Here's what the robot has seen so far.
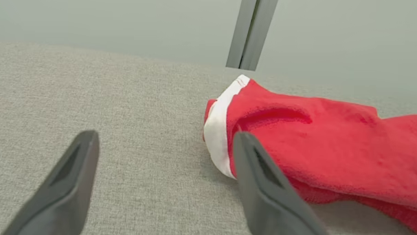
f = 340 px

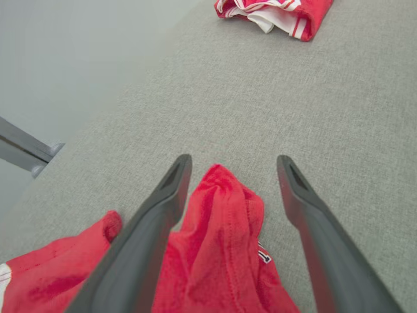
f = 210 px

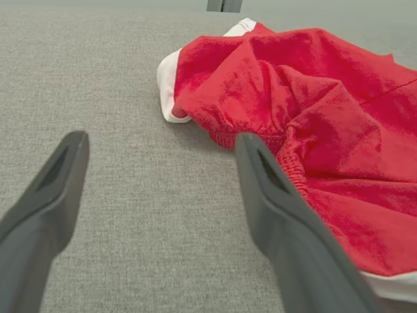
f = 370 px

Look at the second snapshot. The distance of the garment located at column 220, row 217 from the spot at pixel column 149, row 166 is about 0.13 m.
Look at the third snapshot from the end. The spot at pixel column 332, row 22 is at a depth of 0.81 m.
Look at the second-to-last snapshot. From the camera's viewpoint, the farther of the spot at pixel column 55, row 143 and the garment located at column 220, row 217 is the spot at pixel column 55, row 143.
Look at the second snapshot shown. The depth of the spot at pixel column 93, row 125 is 0.34 m.
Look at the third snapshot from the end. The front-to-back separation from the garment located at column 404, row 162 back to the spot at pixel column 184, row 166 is 0.04 m.
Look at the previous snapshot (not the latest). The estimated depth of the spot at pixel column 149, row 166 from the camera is 0.25 m.
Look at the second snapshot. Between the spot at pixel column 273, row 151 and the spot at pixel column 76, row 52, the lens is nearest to the spot at pixel column 273, row 151.
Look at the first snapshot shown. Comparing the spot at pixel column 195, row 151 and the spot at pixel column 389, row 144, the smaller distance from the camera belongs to the spot at pixel column 389, row 144.
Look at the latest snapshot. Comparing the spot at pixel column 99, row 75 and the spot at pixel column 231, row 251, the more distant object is the spot at pixel column 99, row 75.
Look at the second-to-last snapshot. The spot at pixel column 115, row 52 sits 0.65 m from the camera.
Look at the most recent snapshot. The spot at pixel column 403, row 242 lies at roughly 0.20 m from the camera.
